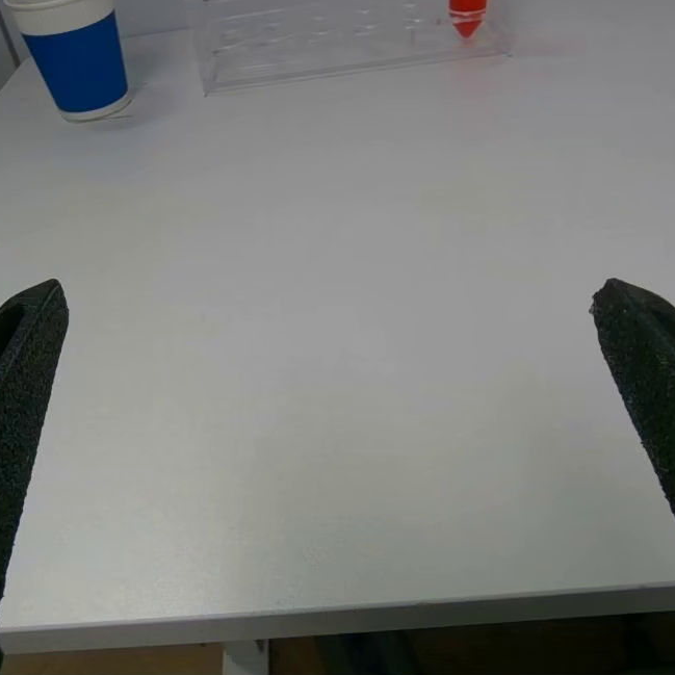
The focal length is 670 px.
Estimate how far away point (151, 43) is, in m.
0.662
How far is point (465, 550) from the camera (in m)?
0.221
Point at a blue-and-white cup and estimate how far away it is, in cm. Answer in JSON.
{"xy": [61, 6], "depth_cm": 46.7}
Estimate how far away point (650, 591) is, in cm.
20.5
